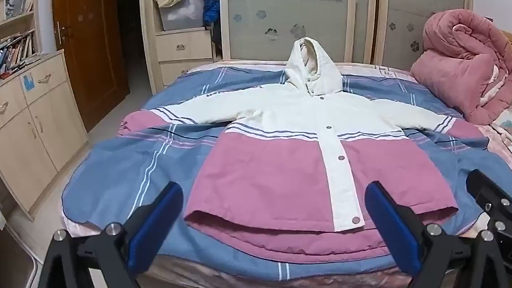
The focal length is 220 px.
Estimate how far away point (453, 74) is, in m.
0.767
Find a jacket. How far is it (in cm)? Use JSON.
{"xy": [279, 187], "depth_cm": 40.7}
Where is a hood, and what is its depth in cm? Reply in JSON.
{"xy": [311, 72], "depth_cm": 86.3}
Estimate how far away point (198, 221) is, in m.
0.342
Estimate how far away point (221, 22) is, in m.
1.238
